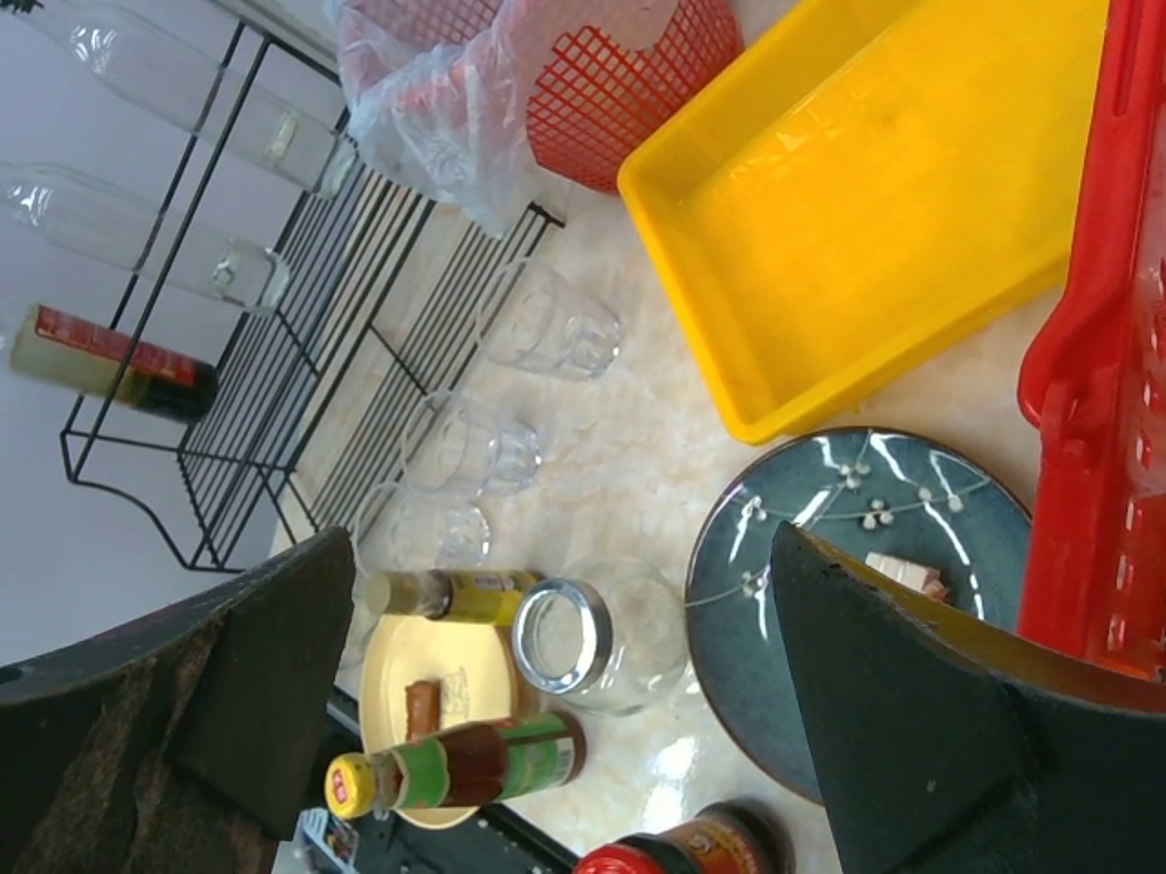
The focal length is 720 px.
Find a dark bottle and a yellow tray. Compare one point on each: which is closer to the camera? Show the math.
Dark bottle: pixel (55, 346), depth: about 58.0 cm
Yellow tray: pixel (860, 195), depth: about 46.9 cm
Compare the depths: 46.9 < 58.0
Answer: yellow tray
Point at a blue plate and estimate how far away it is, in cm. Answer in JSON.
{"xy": [871, 490], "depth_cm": 41.8}
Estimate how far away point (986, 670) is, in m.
0.077
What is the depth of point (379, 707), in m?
0.656
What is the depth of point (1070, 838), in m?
0.063
